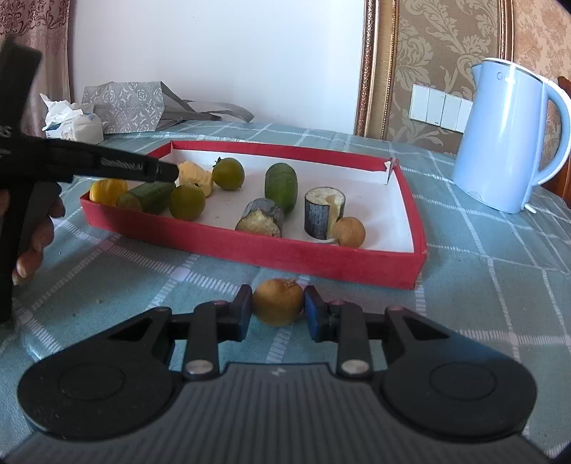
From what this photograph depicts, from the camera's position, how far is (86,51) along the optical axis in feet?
2.479

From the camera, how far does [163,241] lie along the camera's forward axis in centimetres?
20.7

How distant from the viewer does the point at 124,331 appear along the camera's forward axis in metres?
0.068

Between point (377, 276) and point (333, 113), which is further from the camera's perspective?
point (333, 113)

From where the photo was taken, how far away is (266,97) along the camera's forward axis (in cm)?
72.6

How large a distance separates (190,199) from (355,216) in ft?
0.524

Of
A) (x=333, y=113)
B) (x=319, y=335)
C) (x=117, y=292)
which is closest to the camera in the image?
(x=319, y=335)

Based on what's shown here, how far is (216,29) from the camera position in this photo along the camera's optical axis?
64.0 cm

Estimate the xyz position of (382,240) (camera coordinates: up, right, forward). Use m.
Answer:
(-0.012, 0.095, 0.226)

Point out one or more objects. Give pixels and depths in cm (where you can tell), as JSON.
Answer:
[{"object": "tissue pack", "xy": [75, 125], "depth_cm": 42.3}, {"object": "round tan-brown fruit", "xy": [278, 302], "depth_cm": 12.5}, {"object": "grey patterned paper bag", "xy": [132, 105], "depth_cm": 51.0}, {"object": "light blue electric kettle", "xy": [507, 139]}, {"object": "pale green checked cloth", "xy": [500, 286], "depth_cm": 17.8}, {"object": "white floor", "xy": [294, 225], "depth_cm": 24.4}]

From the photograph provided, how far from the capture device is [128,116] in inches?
20.36

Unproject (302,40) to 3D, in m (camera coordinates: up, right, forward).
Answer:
(0.518, 0.073, 0.607)

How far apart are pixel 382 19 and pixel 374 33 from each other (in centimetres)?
4.9

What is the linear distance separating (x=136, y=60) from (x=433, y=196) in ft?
3.368

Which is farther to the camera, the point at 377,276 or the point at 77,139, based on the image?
the point at 77,139

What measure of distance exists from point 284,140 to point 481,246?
1.243ft

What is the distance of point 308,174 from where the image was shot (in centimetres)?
33.2

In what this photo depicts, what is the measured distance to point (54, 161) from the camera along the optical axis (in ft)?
0.342
